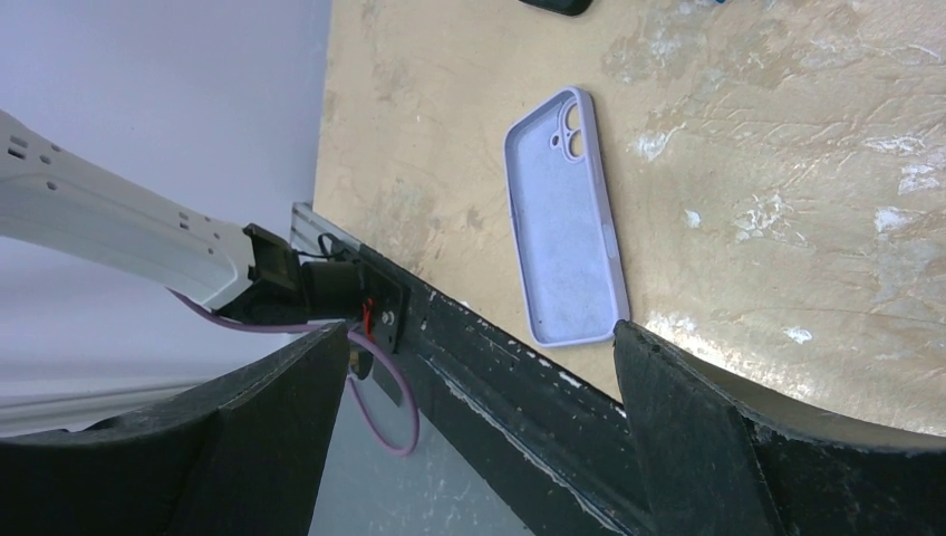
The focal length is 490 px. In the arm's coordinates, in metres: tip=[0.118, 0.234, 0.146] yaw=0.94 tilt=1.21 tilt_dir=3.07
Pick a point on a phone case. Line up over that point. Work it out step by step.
Phone case: pixel (560, 209)
Where the gripper would land: (714, 347)
Error right in the picture ≈ -0.089 m
Error up in the picture ≈ 0.083 m
Picture right, in the arm's axes = (cos(yaw), sin(yaw)) = (cos(0.94), sin(0.94)) = (0.590, 0.808)
Picture up, in the arm's axes = (-sin(yaw), cos(yaw)) = (-0.808, 0.590)
Move = error right × picture right + error up × picture up = -0.089 × (0.590, 0.808) + 0.083 × (-0.808, 0.590) = (-0.120, -0.023) m
New position = tip + move = (0.118, 0.234) + (-0.120, -0.023) = (-0.002, 0.211) m
Length of the move = √((-0.120)² + (-0.023)²) = 0.122 m
Lined up before the move (within 0.02 m)? 0.122 ≥ 0.02, so no
